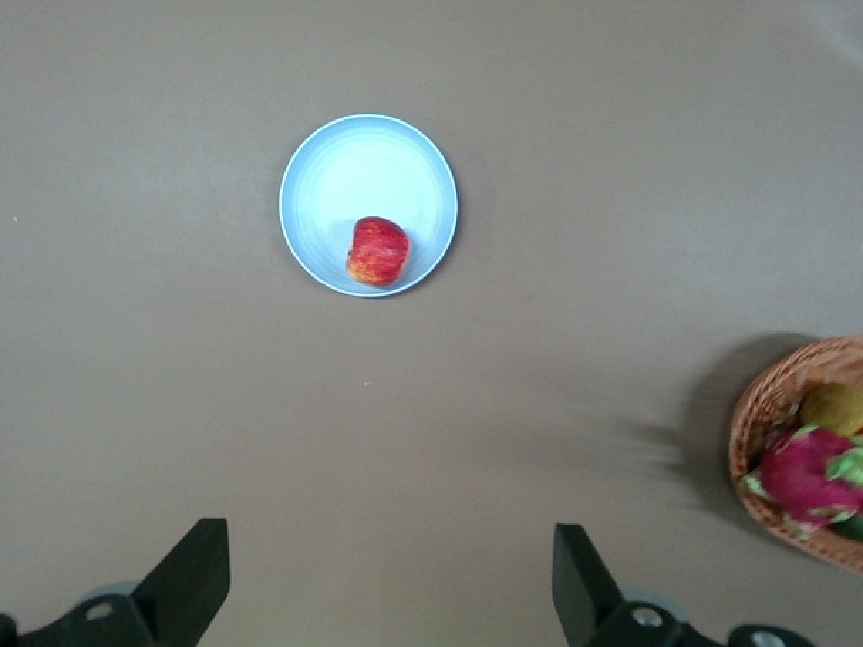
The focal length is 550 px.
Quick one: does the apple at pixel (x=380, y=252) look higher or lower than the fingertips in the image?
The apple at pixel (x=380, y=252) is higher in the image.
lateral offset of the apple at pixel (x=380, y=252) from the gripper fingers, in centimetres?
Roughly 3.8 cm to the left for the apple at pixel (x=380, y=252).
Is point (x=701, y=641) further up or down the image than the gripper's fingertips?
Point (x=701, y=641) is further down in the image.
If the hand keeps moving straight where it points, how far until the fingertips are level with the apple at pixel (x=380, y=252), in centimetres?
Roughly 41.5 cm.
